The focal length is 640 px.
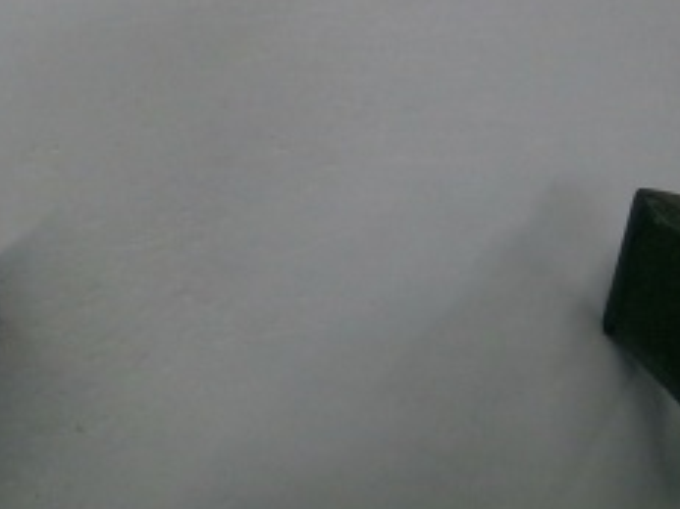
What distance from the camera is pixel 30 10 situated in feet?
0.368

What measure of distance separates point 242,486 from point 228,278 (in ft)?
0.100

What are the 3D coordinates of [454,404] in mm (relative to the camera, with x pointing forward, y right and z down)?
(97, 16, 22)

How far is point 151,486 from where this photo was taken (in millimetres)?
86

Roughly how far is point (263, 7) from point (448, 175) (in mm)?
48

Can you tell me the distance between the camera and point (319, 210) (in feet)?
0.347

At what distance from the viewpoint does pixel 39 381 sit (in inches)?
3.50

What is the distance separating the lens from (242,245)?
0.101m

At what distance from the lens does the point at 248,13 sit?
0.390 feet

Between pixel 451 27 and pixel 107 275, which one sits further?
pixel 451 27

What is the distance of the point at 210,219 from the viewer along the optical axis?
0.102 m

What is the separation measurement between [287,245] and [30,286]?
4.0 centimetres

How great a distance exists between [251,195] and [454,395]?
0.145 feet

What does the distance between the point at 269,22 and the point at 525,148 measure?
52mm

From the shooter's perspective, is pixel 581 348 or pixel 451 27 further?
pixel 451 27

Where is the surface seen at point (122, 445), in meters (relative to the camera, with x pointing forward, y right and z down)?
(0.088, -0.031, 0.027)

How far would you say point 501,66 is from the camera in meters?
0.122

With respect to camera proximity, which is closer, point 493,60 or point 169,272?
point 169,272

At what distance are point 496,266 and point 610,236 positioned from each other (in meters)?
0.021

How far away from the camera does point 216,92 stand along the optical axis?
0.111 meters

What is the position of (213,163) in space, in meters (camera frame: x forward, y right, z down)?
(0.106, -0.022, -0.015)
